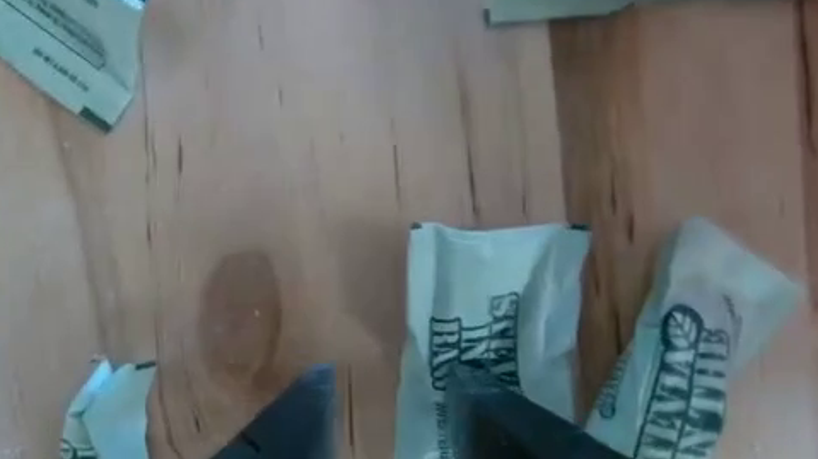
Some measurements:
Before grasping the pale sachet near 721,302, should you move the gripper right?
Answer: yes
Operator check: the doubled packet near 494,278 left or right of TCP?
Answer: right
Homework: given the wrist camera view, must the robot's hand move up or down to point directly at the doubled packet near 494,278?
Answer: up
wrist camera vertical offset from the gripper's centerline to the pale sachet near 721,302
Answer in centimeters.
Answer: up by 1.7cm
